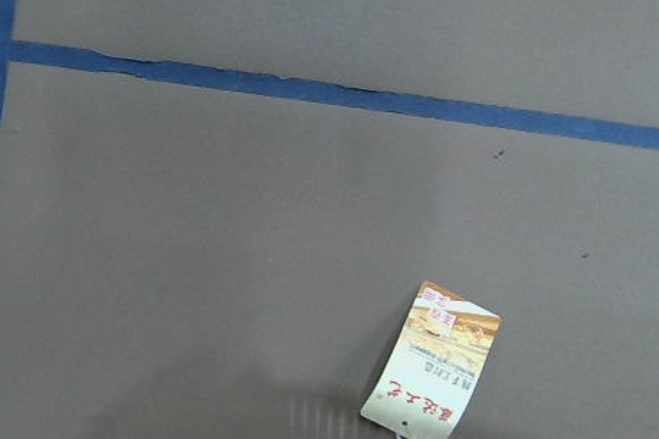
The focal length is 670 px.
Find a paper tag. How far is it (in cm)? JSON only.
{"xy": [423, 390], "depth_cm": 31.4}
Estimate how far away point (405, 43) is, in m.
0.316
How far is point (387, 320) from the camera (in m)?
0.323
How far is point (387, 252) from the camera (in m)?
0.322
